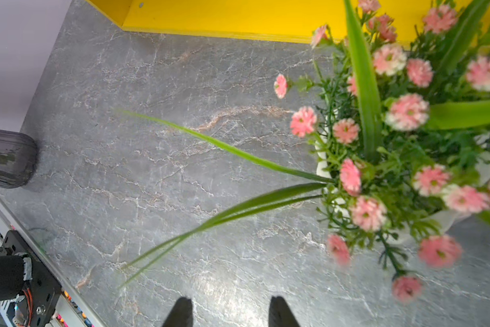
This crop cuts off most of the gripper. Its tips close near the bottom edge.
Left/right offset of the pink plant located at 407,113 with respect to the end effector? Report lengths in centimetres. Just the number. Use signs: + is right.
+5.8

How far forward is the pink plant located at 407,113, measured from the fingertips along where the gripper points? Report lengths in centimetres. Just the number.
2.3

